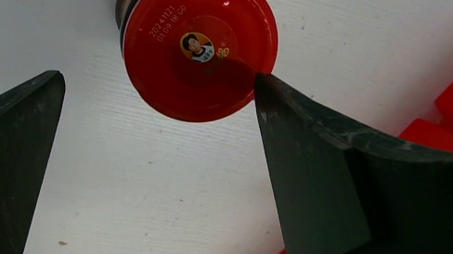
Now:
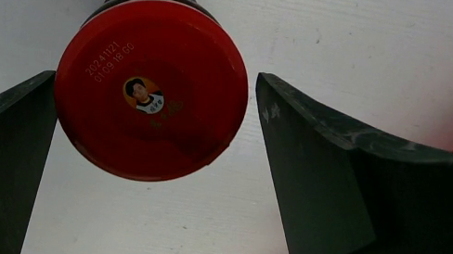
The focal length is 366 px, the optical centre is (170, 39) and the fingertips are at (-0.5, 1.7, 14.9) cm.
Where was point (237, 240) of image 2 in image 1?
[228, 211]
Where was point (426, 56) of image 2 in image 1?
[388, 43]
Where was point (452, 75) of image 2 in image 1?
[408, 61]
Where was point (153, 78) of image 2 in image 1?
[204, 32]
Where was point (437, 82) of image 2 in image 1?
[396, 67]
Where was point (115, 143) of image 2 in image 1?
[172, 87]
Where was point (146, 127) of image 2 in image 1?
[199, 74]
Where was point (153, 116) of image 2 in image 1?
[206, 64]
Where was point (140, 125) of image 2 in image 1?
[194, 70]
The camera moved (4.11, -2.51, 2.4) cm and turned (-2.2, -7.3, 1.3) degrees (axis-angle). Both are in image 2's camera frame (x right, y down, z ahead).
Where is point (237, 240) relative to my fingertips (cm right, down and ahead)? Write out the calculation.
Same point in image 1: (228, 211)
Lens distortion: small
With the camera's turn undone = (228, 211) rotated by (2.2, 7.3, -1.3) degrees = (279, 197)
Shift in y = 197 - 240 = -43 px
Pixels from centre = 197 - 39 = 158 px
Depth = (focal length * move down - pixels from centre * move ahead) / shift = (366 * (-2.51) - 158 * 2.4) / (-43) = (-918.66 - 379.2) / (-43) = -1297.86 / (-43) = 30.2 cm
Right of the camera ≈ 5.6 cm
Down from the camera ≈ 16.8 cm
Offset = (right, down, depth) - fingertips = (5.6, 16.8, 30.2) - (-0.5, 1.7, 14.9) = (6.1, 15.1, 15.3) cm
Between the fingers? no
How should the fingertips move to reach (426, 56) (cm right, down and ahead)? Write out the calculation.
Same point in image 1: (388, 43)
Lens distortion: small
With the camera's turn undone = (388, 43) rotated by (2.2, 7.3, -1.3) degrees = (457, 23)
Shift in y = 23 - 56 = -33 px
Pixels from centre = 23 - 39 = -16 px
Depth = (focal length * move down - pixels from centre * move ahead) / shift = (366 * (-2.51) - (-16) * 2.4) / (-33) = (-918.66 - (-38.4)) / (-33) = -880.26 / (-33) = 26.7 cm
Right of the camera ≈ 19.0 cm
Down from the camera ≈ 1.2 cm
Offset = (right, down, depth) - fingertips = (19.0, 1.2, 26.7) - (-0.5, 1.7, 14.9) = (19.5, -0.5, 11.8) cm
Between the fingers? no
